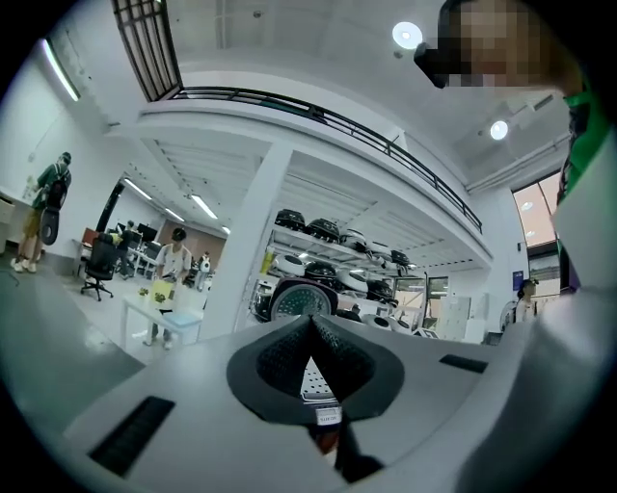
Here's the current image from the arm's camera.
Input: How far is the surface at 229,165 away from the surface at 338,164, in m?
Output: Just about 1.789 m.
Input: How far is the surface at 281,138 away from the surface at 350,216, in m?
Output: Just about 1.960 m.
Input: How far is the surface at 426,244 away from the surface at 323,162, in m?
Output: Just about 3.311 m.
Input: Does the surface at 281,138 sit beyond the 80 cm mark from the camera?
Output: Yes
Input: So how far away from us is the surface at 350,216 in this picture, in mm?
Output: I'd say 2816 mm.
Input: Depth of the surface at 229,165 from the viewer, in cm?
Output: About 204.1 cm.
